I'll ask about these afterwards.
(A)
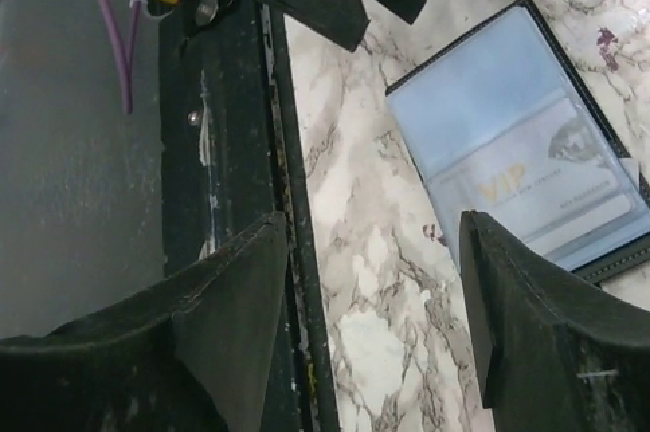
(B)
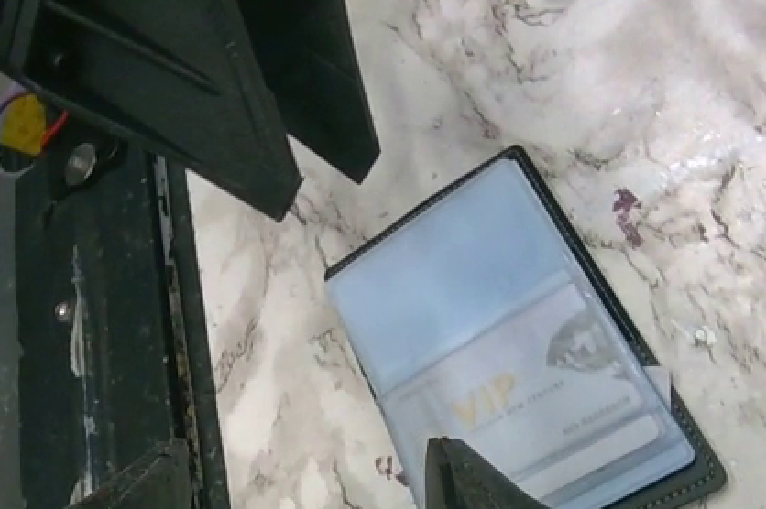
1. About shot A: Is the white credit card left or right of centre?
right
